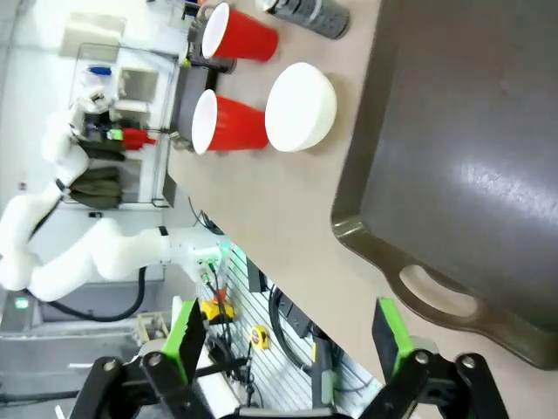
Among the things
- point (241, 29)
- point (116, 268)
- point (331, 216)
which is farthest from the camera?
point (116, 268)

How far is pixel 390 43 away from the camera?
0.290 meters

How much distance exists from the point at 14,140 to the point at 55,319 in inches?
98.09

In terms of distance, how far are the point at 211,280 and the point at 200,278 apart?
0.045m

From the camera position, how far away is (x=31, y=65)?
267.8 cm

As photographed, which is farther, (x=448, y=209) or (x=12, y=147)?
(x=12, y=147)

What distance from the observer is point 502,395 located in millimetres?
197

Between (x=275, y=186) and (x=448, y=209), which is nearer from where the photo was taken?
(x=448, y=209)

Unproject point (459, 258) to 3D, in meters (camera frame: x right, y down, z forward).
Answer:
(0.154, 0.037, 0.246)

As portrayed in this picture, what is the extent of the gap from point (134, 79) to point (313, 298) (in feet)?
13.198

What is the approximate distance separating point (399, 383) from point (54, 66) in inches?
173.43

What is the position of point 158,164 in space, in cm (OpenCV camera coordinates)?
(-185.8, -77.0, 441.5)

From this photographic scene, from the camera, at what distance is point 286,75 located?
38.1cm

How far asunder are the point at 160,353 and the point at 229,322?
0.897 m

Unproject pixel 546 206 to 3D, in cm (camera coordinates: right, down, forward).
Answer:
(20.0, -0.8, 18.2)

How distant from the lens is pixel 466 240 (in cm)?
24.1

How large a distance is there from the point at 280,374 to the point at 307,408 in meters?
0.119

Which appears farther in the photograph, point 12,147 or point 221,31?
point 12,147

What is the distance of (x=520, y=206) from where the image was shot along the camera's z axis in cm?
20.0

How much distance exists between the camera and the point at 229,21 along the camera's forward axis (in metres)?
0.409

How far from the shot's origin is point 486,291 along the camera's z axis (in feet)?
0.730

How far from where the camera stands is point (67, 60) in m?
2.917

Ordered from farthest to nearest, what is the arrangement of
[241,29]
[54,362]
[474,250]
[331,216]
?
[54,362], [241,29], [331,216], [474,250]
